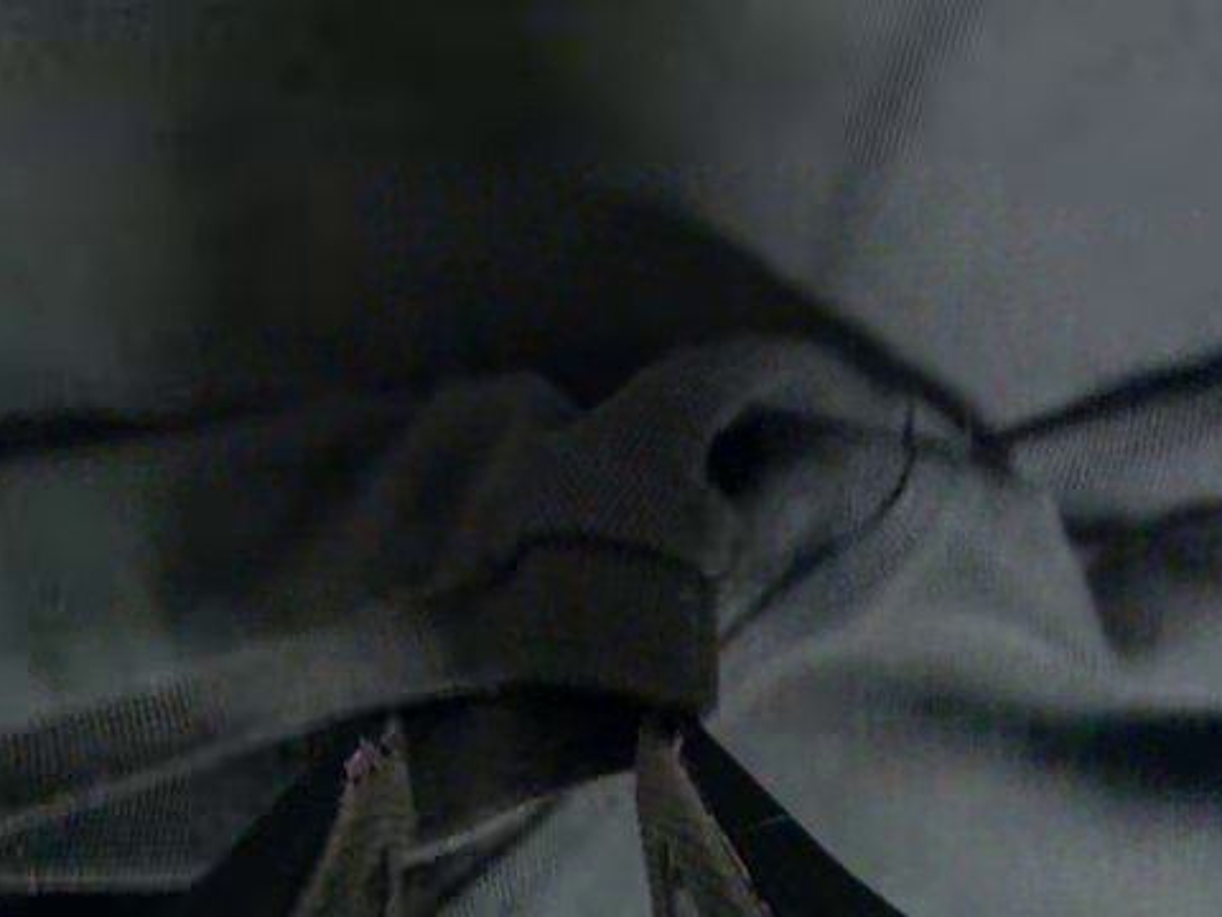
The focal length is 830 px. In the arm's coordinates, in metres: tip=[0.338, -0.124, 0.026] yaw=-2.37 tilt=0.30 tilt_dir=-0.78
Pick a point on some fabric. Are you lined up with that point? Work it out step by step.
Fabric: pixel (591, 599)
Spot straight below the gripper: (515, 696)
Error right in the image ≈ 0.010 m
Error up in the image ≈ 0.014 m
Image right, in the arm's axes = (cos(yaw), sin(yaw)) = (cos(-2.37), sin(-2.37)) = (-0.717, -0.697)
Image up, in the arm's axes = (-sin(yaw), cos(yaw)) = (0.697, -0.717)
Move = error right · image right + error up · image up = 0.010 · (-0.717, -0.697) + 0.014 · (0.697, -0.717) = (0.003, -0.017) m
New position = tip + move = (0.338, -0.124) + (0.003, -0.017) = (0.341, -0.141) m
Distance to move = √(0.003² + (-0.017)²) = 0.017 m
Lined up (within 0.02 m)? 0.017 < 0.02, so yes
